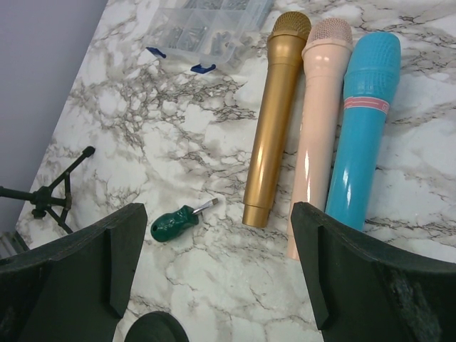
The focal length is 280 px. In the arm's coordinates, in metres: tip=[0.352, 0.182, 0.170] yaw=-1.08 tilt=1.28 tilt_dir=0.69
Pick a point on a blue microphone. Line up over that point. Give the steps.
Blue microphone: at (371, 80)
Where the gripper would land: (311, 237)
Gap right in the picture ~ 0.080 m
Gap up in the picture ~ 0.118 m
Picture right, in the arm's axes = (cos(yaw), sin(yaw)) = (cos(-1.08), sin(-1.08)) = (0.471, -0.882)
Picture up, in the arm's axes = (-sin(yaw), cos(yaw)) = (0.882, 0.471)
Move = gap right * picture right + gap up * picture up = 0.080 * (0.471, -0.882) + 0.118 * (0.882, 0.471) = (0.142, -0.015) m
Goal = tip + move = (0.352, 0.182) + (0.142, -0.015) = (0.494, 0.167) m
Length of the move = sqrt(0.142**2 + (-0.015)**2) = 0.143 m
Lined up to begin with (within 0.02 m)? 0.143 >= 0.02, so no
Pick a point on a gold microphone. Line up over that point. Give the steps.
Gold microphone: at (287, 40)
Where the gripper would land: (311, 237)
Gap right in the picture ~ 0.014 m (as if seen from straight overhead; perspective puts the point's pixel left of the landing spot)
Gap up in the picture ~ 0.196 m
Picture right, in the arm's axes = (cos(yaw), sin(yaw)) = (cos(-1.08), sin(-1.08)) = (0.471, -0.882)
Picture up, in the arm's axes = (-sin(yaw), cos(yaw)) = (0.882, 0.471)
Move = gap right * picture right + gap up * picture up = 0.014 * (0.471, -0.882) + 0.196 * (0.882, 0.471) = (0.179, 0.080) m
Goal = tip + move = (0.352, 0.182) + (0.179, 0.080) = (0.531, 0.262) m
Length of the move = sqrt(0.179**2 + 0.080**2) = 0.196 m
Lined up to begin with (within 0.02 m)? 0.196 >= 0.02, so no
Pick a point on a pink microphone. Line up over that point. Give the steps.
Pink microphone: at (326, 53)
Where the gripper would land: (311, 237)
Gap right in the picture ~ 0.050 m
Gap up in the picture ~ 0.160 m
Picture right, in the arm's axes = (cos(yaw), sin(yaw)) = (cos(-1.08), sin(-1.08)) = (0.471, -0.882)
Picture up, in the arm's axes = (-sin(yaw), cos(yaw)) = (0.882, 0.471)
Move = gap right * picture right + gap up * picture up = 0.050 * (0.471, -0.882) + 0.160 * (0.882, 0.471) = (0.165, 0.031) m
Goal = tip + move = (0.352, 0.182) + (0.165, 0.031) = (0.517, 0.213) m
Length of the move = sqrt(0.165**2 + 0.031**2) = 0.168 m
Lined up to begin with (within 0.02 m)? 0.168 >= 0.02, so no
